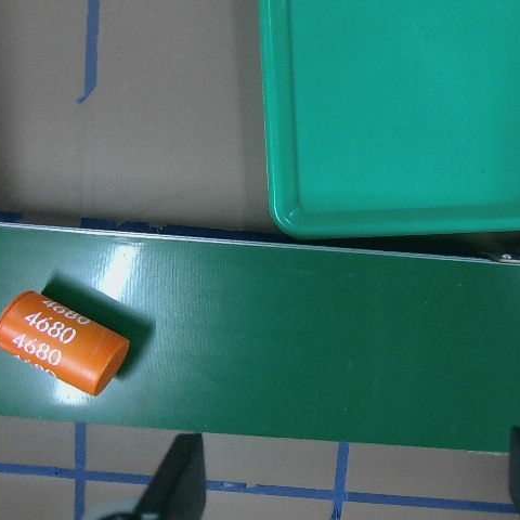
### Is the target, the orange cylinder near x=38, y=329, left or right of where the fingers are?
left

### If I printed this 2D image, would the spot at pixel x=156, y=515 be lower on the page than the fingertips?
yes

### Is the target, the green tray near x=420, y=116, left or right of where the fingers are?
right

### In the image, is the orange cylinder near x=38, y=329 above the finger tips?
yes

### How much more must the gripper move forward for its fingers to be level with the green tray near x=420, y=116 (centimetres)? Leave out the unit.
28.2

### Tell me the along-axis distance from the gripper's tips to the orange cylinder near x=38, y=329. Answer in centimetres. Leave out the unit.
19.9

